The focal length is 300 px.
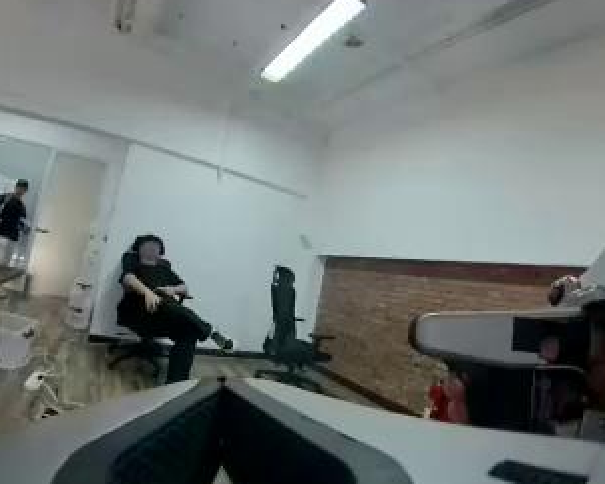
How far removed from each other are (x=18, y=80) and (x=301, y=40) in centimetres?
282.2

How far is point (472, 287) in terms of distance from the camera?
257.3 cm

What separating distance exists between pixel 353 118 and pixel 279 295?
2.535m

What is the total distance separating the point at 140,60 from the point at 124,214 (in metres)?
1.768

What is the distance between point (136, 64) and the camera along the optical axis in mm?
2635

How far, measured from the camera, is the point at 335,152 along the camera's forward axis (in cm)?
411.8

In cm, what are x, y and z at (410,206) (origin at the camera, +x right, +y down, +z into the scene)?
(109.9, -35.0, 308.7)

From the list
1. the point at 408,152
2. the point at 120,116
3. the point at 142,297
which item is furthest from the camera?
the point at 408,152

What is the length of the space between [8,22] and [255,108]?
3111 millimetres

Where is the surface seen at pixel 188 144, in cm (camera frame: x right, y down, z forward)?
(-122.7, -109.3, 303.8)

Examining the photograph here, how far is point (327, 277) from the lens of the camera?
13.051 feet

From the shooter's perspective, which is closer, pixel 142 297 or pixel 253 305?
pixel 142 297

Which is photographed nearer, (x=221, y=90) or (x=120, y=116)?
(x=120, y=116)

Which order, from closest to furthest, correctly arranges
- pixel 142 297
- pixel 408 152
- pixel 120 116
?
pixel 142 297 < pixel 120 116 < pixel 408 152

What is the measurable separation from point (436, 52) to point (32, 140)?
5.429 meters

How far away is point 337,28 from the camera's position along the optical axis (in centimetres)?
198.2

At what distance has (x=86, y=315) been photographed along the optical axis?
2.740 metres

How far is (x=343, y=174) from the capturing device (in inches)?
154.40

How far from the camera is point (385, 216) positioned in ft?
10.852

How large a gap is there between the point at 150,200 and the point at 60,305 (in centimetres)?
224.1

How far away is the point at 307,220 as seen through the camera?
4.088 metres

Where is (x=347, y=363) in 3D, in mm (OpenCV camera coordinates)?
(539, 1360, 3379)

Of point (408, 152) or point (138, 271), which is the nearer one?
point (138, 271)
